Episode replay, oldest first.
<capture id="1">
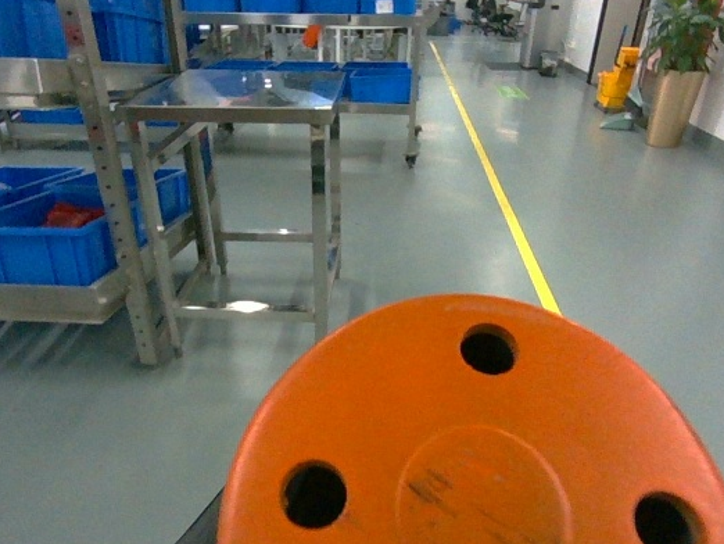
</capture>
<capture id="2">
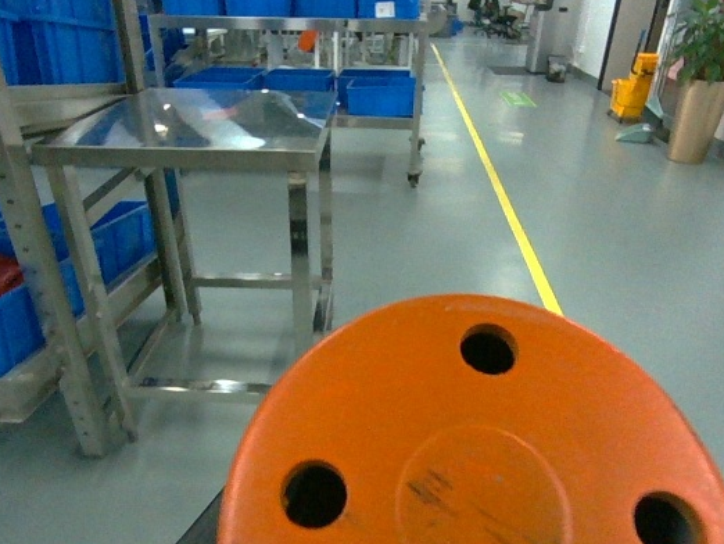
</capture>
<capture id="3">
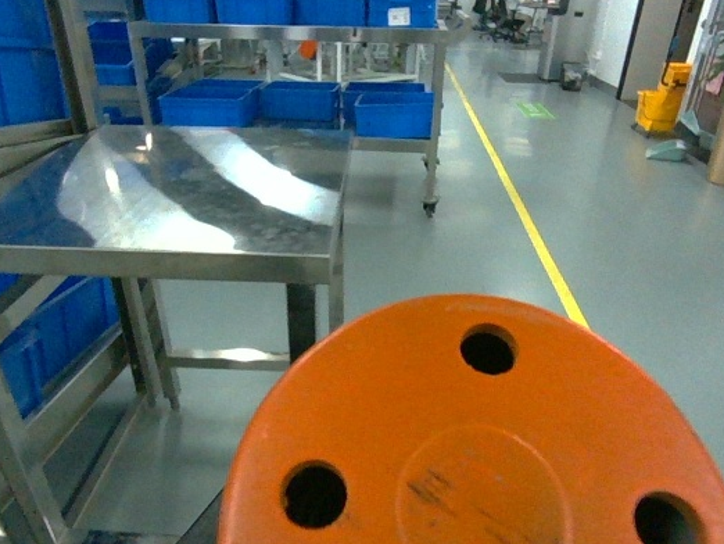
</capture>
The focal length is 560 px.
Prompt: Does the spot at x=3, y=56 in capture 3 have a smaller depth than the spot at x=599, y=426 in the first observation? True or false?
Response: false

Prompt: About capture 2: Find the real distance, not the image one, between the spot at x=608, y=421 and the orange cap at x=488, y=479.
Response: 0.019 m

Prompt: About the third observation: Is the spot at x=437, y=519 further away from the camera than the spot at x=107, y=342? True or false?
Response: false

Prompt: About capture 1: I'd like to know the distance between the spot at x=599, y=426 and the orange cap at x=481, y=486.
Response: 0.018 m

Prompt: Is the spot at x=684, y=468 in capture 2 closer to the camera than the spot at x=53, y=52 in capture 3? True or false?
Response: true

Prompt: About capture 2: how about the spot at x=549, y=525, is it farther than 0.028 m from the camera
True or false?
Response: true

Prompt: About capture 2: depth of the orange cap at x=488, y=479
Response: 0.070 m

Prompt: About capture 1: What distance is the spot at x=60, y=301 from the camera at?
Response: 1.446 m

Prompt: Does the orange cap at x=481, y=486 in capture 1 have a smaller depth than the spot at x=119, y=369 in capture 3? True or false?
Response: true

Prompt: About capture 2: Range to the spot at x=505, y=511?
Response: 0.067 m

